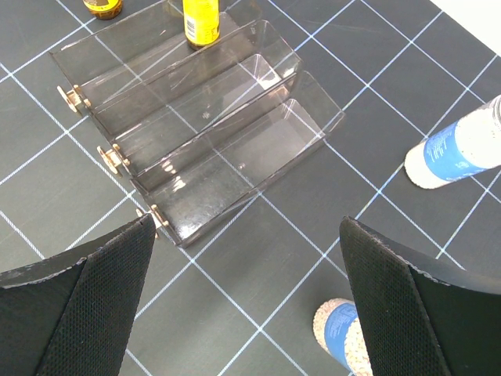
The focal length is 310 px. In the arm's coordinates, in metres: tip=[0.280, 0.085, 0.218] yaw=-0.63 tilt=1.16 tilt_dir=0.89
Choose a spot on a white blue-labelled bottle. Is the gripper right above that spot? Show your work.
White blue-labelled bottle: pixel (465, 149)
Going straight down, the gripper lands at: (228, 255)
Gap right in the image ≈ 0.226 m
Gap up in the image ≈ 0.096 m
Image right, in the arm's axes = (cos(yaw), sin(yaw)) = (cos(-0.63), sin(-0.63)) = (0.808, -0.589)
Image up, in the arm's axes = (-sin(yaw), cos(yaw)) = (0.589, 0.808)
Move = gap right * image right + gap up * image up = 0.226 * (0.808, -0.589) + 0.096 * (0.589, 0.808) = (0.239, -0.056) m
Target = tip + move = (0.280, 0.085) + (0.239, -0.056) = (0.519, 0.029) m
Distance to move = sqrt(0.239^2 + (-0.056)^2) = 0.245 m
Lined up (within 0.02 m)? 0.245 >= 0.02, so no
